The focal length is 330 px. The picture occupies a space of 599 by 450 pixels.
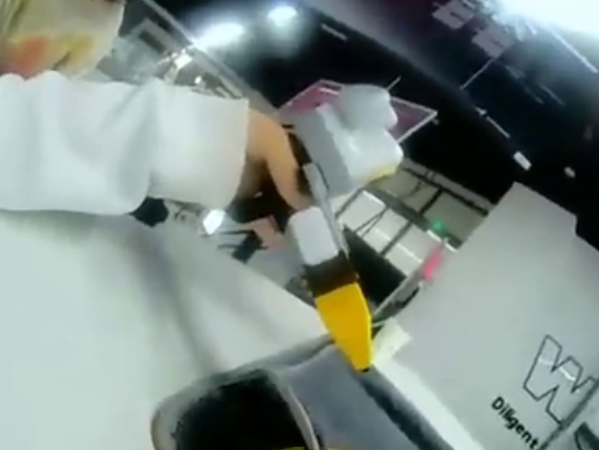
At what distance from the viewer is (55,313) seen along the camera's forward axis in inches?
4.88

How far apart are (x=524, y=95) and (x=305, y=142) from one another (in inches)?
19.99

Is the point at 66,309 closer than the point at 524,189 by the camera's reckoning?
Yes

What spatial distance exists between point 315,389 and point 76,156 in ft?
0.85

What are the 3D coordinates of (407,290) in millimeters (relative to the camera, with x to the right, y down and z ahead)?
(910, 524, 2649)

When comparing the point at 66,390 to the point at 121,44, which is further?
the point at 121,44

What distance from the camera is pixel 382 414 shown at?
31.6cm

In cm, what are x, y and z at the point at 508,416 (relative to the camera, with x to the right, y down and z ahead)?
(163.4, 137.1, 187.2)

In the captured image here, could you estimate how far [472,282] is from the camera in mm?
2526

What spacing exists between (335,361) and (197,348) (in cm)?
20.2

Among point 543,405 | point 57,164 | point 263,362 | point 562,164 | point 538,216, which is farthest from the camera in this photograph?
point 538,216

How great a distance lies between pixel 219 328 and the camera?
249 mm

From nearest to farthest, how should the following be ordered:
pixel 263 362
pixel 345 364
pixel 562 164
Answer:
pixel 263 362 → pixel 345 364 → pixel 562 164

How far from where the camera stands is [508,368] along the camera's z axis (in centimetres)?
206.6

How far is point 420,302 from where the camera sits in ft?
8.74

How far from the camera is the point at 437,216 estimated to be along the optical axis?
12.376 feet

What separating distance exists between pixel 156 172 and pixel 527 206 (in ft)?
10.43

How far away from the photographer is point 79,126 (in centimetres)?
17.7

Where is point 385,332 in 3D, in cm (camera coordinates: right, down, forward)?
(19.3, 23.4, 69.1)

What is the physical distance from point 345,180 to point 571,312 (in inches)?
112.22

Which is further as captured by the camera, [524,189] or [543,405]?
[524,189]

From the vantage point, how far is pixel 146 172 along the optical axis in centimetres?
20.3

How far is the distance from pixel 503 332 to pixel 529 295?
39.2cm
